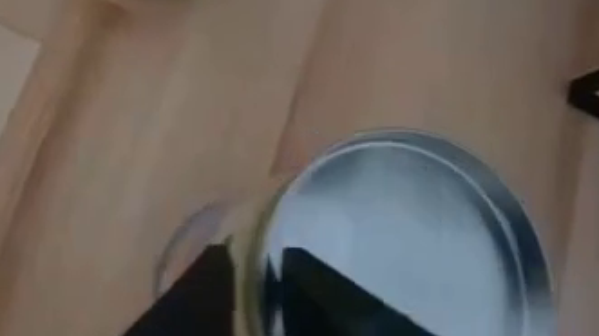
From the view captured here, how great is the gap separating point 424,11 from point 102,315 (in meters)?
0.196

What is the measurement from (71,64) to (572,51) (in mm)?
247

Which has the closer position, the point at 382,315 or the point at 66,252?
the point at 382,315

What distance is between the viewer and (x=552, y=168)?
29.7 cm

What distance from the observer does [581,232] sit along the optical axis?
0.296m

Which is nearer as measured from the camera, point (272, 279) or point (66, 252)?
point (272, 279)

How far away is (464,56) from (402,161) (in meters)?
0.163

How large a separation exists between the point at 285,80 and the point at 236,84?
22 mm

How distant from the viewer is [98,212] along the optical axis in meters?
0.200

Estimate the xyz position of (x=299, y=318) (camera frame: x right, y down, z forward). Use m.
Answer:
(0.000, 0.023, 0.091)

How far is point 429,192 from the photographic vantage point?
14.4 centimetres

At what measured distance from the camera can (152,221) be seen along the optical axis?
207 mm

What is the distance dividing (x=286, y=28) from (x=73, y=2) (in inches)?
3.45

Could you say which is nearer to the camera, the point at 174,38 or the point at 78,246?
the point at 78,246

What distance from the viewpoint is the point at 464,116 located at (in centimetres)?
28.0

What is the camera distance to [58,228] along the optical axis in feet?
0.632

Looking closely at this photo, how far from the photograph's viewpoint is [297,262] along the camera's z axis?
0.324 feet

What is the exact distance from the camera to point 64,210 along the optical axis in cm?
19.5

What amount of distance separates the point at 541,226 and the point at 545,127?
49 mm

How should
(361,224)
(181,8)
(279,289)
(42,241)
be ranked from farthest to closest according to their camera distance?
(181,8) > (42,241) > (361,224) > (279,289)

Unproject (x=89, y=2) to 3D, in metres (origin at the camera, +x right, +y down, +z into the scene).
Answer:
(-0.080, -0.063, 0.215)

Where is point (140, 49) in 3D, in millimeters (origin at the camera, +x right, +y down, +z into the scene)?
(-61, -46, 219)

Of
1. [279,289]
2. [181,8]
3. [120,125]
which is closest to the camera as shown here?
[279,289]
